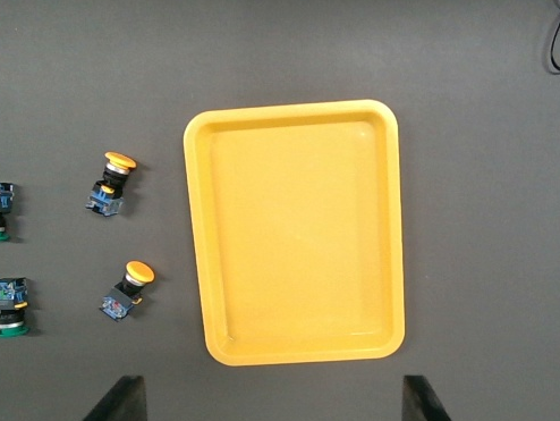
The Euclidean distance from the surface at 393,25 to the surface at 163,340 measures 51.8 centimetres.
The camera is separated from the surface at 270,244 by 58.9 centimetres.
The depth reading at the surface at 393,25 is 55.2 centimetres.
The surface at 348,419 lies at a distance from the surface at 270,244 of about 27.8 centimetres.
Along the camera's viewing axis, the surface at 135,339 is 61.7 centimetres out.
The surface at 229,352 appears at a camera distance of 58.8 centimetres.
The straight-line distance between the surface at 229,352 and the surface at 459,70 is 47.3 centimetres.
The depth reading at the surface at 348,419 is 61.0 centimetres.
